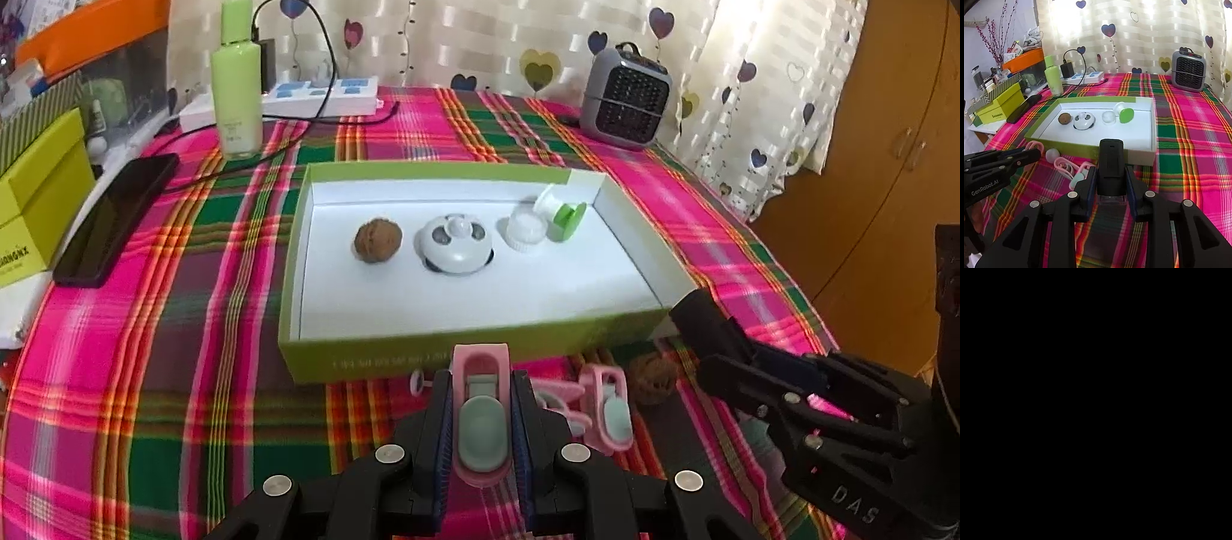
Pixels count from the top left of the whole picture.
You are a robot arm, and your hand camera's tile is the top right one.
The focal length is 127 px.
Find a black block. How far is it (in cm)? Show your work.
Position in the image: (1111, 165)
Edges: (1098, 168), (1125, 166)
Size in pixels = sqrt((1125 - 1098)^2 + (168 - 166)^2) = 27 px
Physical size: about 2.4 cm
Distance = focal length * physical size / size in pixels = 127 * 2.4 / 27 = 11.3 cm
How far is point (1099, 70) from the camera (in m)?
0.548
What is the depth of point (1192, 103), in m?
0.292
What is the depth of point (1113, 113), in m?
0.251
